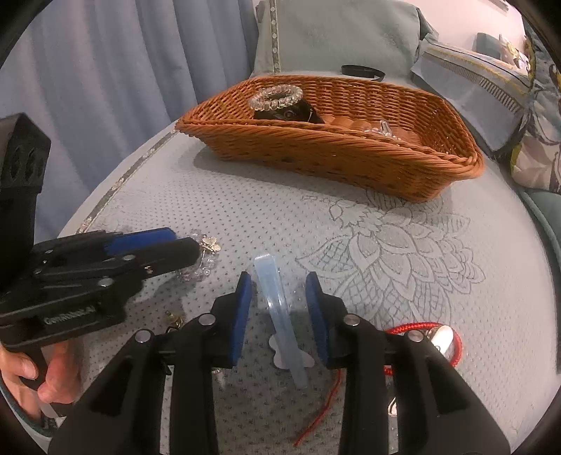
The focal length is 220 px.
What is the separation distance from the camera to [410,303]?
0.354ft

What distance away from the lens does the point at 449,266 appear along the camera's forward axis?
11.8 cm

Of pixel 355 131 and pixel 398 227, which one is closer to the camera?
pixel 355 131

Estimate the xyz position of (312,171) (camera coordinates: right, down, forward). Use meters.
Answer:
(0.030, -0.050, 0.186)

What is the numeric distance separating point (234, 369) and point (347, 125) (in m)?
0.275

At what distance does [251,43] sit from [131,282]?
3.903 ft

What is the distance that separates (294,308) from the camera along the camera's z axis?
0.118 metres

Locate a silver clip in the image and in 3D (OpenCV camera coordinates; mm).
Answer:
[438,338], at (84, 59, 79)

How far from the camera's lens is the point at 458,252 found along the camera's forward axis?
123mm

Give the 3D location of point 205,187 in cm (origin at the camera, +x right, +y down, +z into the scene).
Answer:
(-7.5, -4.1, 20.7)

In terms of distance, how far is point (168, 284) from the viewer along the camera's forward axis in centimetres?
13.9

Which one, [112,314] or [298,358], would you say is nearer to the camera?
[112,314]

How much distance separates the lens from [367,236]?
0.472 ft

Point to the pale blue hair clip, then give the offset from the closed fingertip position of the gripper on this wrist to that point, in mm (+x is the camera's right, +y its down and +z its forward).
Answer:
(281, 315), offset (0, 13, -16)

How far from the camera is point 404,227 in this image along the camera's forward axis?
14.5 cm

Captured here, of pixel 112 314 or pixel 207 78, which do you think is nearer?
pixel 112 314

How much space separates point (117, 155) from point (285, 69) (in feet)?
2.639

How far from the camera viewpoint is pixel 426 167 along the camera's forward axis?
10.8 cm

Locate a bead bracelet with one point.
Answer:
(275, 96)

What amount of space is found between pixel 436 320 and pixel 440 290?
0.072 feet
